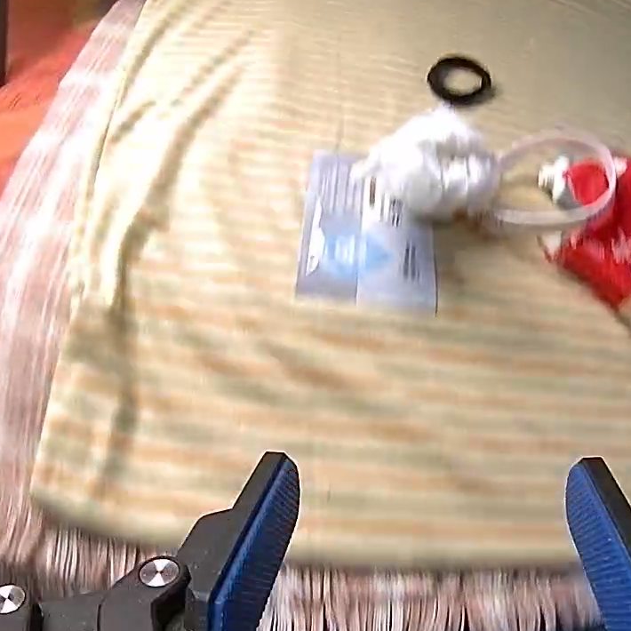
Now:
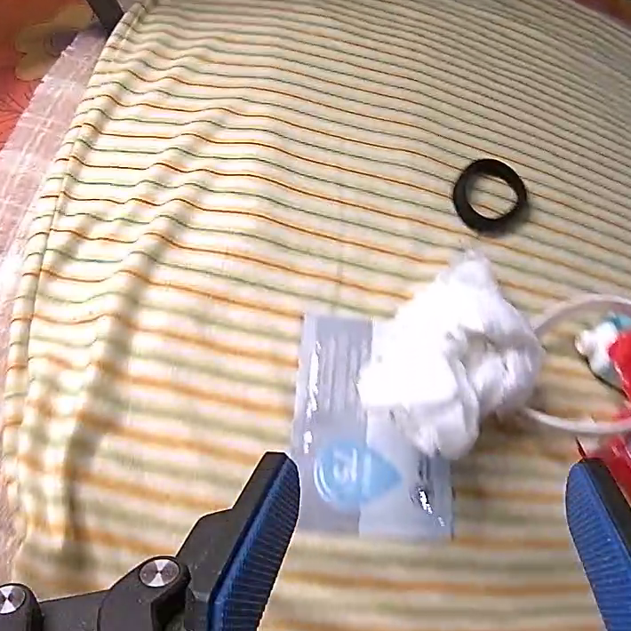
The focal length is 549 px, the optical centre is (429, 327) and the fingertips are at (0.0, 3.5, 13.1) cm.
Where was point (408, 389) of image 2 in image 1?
[393, 187]
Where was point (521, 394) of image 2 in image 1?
[485, 192]
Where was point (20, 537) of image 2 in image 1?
[76, 308]
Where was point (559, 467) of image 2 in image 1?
[529, 265]
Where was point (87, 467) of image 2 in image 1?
[138, 253]
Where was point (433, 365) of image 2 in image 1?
[411, 171]
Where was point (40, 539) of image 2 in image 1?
[93, 304]
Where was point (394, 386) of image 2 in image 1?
[381, 186]
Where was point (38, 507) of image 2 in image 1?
[95, 282]
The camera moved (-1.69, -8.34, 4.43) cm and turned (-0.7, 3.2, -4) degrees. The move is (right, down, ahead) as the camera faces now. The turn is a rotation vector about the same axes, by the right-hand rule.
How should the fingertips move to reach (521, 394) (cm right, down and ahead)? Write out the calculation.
In image 1: (485, 192)
Lens distortion: small
Without the rotation = (485, 192) rotated by (0.7, -3.2, 4) degrees = (464, 189)
Disparity in y = 189 - 394 = -205 px
Pixels from centre = 189 - 327 = -138 px
Depth = (focal length · move down - pixels from centre · move ahead) / disparity = (549 · (-8.34) - (-138) · 4.43) / (-205) = (-4578.66 - (-611.34)) / (-205) = -3967.32 / (-205) = 19.4 cm
Right of the camera = (x - centre x) · depth / focal length = (521 - 429) · 19.4 / 549 = 3.3 cm
Down from the camera = (y - centre y) · depth / focal length = (394 - 327) · 19.4 / 549 = 2.4 cm
From the fingertips = (right, down, depth) - fingertips = (3.3, 2.4, 19.4) - (0.0, 3.5, 13.1) = (3.3, -1.1, 6.3) cm
Between the fingers? no
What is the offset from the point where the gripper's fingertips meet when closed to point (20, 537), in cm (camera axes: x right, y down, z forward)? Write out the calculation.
In image 1: (76, 308)
Lens distortion: too large to triangulate
Estimated depth ≈ 12.3 cm
Right of the camera ≈ -12.4 cm
Down from the camera ≈ 6.4 cm
From the fingertips = (right, down, depth) - fingertips = (-12.4, 6.4, 12.3) - (0.0, 3.5, 13.1) = (-12.4, 2.9, -0.8) cm
Between the fingers? no
